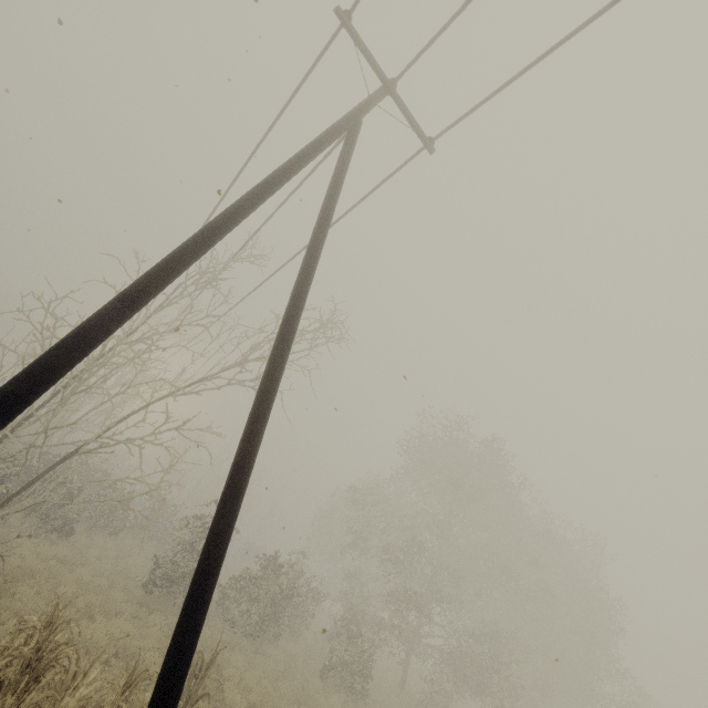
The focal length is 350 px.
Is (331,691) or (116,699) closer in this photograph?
(116,699)

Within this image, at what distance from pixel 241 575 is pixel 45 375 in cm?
1756

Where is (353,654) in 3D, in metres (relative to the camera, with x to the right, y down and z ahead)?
(-0.03, 14.38, 16.95)

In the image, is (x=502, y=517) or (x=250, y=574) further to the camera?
(x=502, y=517)

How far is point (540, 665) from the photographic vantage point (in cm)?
2198

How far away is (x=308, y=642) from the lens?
2184 centimetres

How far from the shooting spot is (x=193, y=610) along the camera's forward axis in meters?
3.51

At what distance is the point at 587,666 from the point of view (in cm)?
2139

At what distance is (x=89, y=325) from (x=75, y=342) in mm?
193

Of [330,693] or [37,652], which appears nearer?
[37,652]

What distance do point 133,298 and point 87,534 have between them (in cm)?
2178

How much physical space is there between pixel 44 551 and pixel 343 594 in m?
19.0

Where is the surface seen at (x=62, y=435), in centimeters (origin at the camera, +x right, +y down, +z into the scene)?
(-1893, 528, 2298)

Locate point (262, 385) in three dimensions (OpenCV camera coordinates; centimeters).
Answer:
(-113, 39, 439)

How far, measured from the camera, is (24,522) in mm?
15234

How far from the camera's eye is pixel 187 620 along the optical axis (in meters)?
3.47

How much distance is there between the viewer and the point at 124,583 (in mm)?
14062

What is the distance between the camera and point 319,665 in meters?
17.1

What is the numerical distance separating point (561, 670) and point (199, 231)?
31246 millimetres

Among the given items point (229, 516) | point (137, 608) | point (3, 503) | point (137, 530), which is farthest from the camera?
point (137, 530)

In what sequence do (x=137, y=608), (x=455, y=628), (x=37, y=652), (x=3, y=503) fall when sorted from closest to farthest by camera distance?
(x=37, y=652) < (x=3, y=503) < (x=137, y=608) < (x=455, y=628)

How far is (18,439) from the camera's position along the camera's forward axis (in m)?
20.7

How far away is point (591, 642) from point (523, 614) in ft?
12.9
